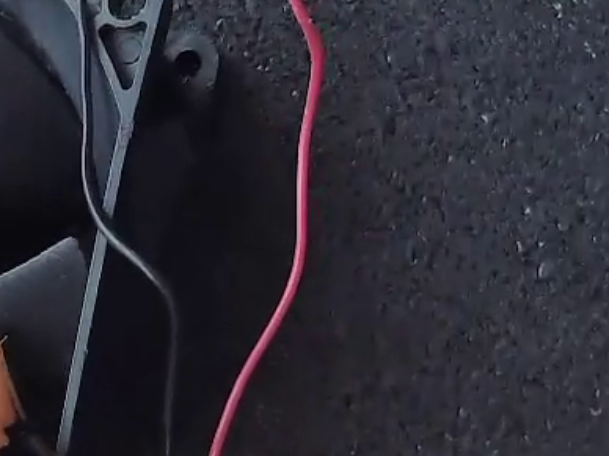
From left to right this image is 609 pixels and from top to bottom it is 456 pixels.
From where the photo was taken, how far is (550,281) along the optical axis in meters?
0.119

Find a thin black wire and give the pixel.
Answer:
(85, 121)

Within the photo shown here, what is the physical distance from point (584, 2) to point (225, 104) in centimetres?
5.7

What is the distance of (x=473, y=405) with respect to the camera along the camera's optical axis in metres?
0.119

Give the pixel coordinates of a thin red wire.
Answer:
(300, 152)

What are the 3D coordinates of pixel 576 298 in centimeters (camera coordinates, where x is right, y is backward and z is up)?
(3.9, -11.8, -1.0)

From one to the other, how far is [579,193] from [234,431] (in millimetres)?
61

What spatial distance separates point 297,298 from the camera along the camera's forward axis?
4.86 inches

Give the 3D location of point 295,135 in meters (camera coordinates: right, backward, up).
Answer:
(-0.001, -0.125, 0.013)

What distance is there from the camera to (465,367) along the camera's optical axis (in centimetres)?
11.9

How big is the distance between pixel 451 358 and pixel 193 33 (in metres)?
0.061

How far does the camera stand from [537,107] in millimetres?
121

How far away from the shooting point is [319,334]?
4.83 inches

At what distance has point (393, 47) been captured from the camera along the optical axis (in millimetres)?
125

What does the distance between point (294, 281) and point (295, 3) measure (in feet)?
0.135

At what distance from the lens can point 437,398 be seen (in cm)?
11.9
